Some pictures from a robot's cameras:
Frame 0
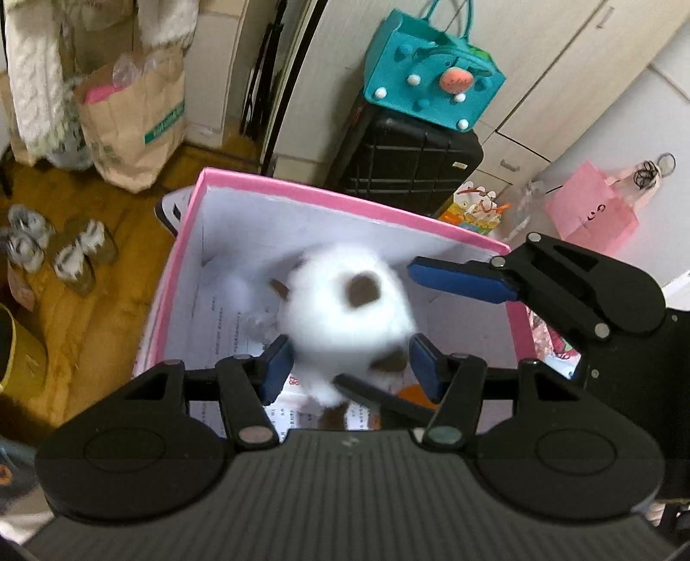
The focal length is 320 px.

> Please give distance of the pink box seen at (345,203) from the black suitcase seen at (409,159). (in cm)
Straight line: 65.7 cm.
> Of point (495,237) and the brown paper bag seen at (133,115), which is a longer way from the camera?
Point (495,237) is deeper.
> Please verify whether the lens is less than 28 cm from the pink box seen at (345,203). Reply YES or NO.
YES.
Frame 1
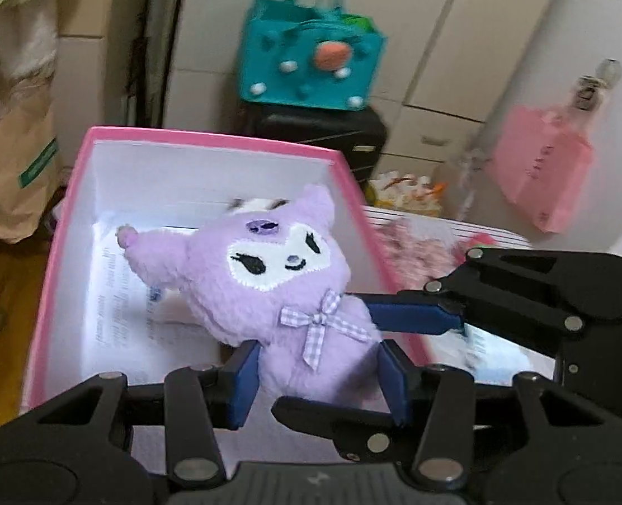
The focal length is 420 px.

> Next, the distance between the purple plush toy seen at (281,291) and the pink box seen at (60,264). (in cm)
About 13.1 cm apart.
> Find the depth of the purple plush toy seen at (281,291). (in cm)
Looks like 15.6 cm.
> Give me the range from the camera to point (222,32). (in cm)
Depth: 88.0 cm.
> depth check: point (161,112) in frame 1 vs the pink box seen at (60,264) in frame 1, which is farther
The farther one is point (161,112) in frame 1.
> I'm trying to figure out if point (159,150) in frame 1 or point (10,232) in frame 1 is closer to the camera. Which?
Point (159,150) in frame 1, it seems.
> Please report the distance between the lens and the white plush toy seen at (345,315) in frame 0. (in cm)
Roughly 13.5 cm from the viewpoint.
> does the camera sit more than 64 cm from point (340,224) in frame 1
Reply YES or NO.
NO.
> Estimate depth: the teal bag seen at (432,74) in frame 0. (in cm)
I'd say 58.8 cm.
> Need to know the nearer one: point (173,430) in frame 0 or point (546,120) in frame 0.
Point (173,430) in frame 0 is closest.
